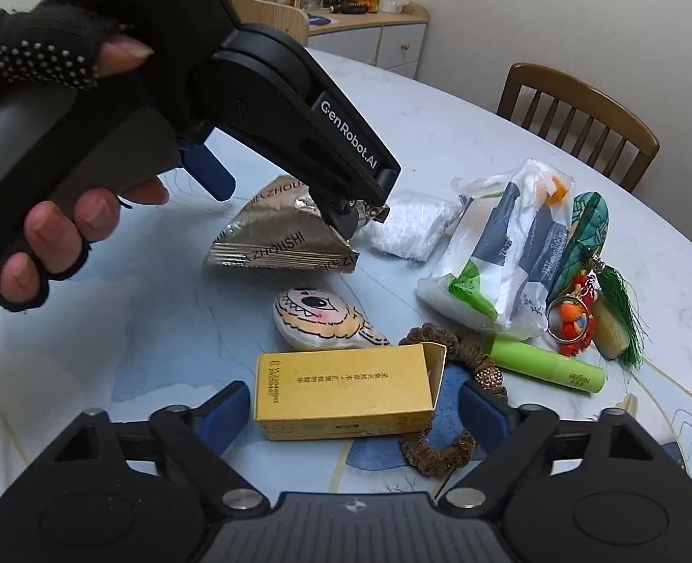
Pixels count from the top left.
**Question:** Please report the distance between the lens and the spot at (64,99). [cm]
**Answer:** About 8.5 cm

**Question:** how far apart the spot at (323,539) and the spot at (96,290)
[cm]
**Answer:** About 21.9 cm

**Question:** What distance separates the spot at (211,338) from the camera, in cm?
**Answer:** About 19.1 cm

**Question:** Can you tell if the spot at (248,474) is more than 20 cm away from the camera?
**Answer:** No

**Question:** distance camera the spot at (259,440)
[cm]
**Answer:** About 15.9 cm

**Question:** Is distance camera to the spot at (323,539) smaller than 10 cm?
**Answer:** Yes

